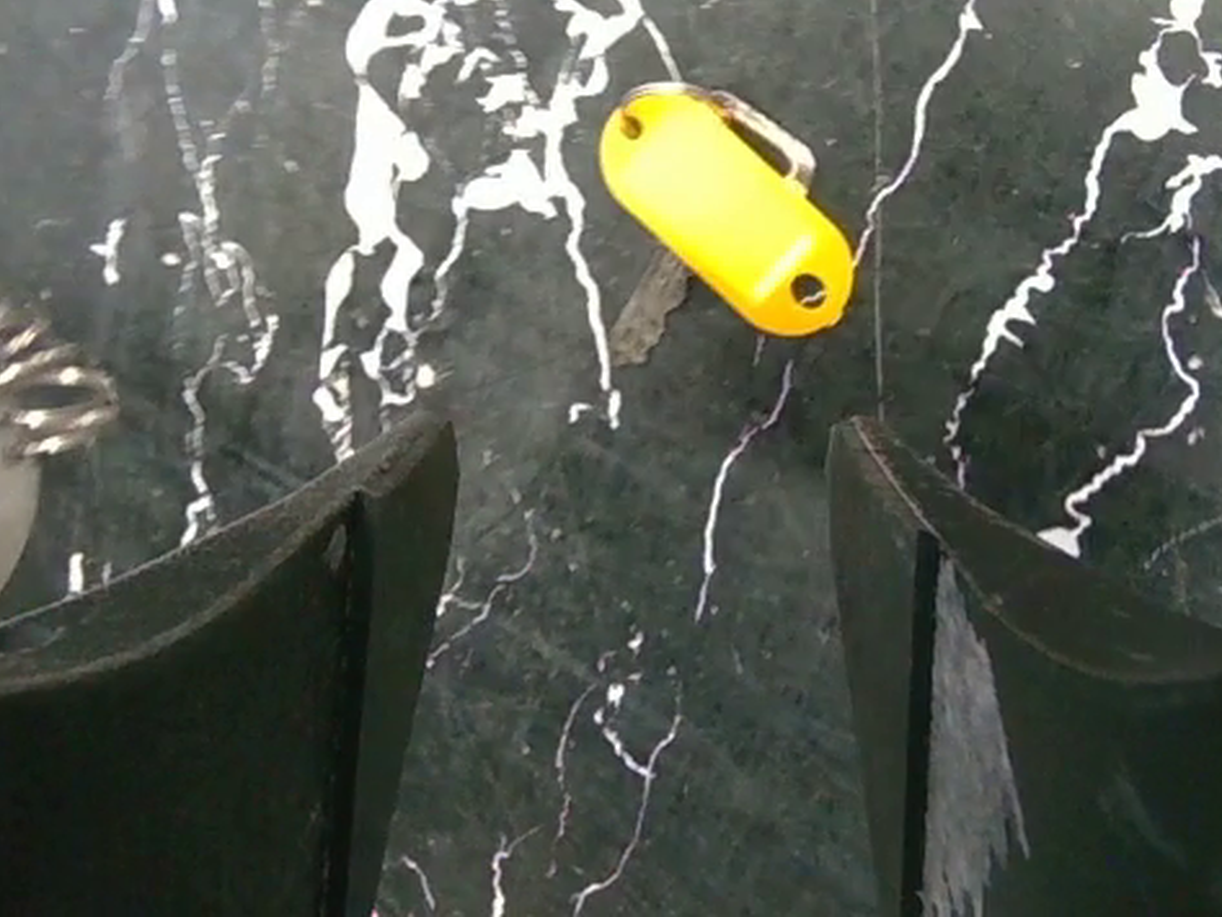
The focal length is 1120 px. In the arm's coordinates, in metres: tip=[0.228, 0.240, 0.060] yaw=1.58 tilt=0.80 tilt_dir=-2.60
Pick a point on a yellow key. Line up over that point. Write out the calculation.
Yellow key: at (727, 213)
Where the gripper would land: (772, 363)
Error right in the picture: about -0.004 m
Error up in the picture: about 0.026 m
Picture right, in the arm's axes = (cos(yaw), sin(yaw)) = (cos(1.58), sin(1.58)) = (-0.009, 1.000)
Picture up, in the arm's axes = (-sin(yaw), cos(yaw)) = (-1.000, -0.009)
Move = error right * picture right + error up * picture up = -0.004 * (-0.009, 1.000) + 0.026 * (-1.000, -0.009) = (-0.026, -0.004) m
Target = tip + move = (0.228, 0.240) + (-0.026, -0.004) = (0.202, 0.236) m
Distance to move = sqrt((-0.026)^2 + (-0.004)^2) = 0.026 m
Already lined up (within 0.02 m)? 0.026 >= 0.02, so no
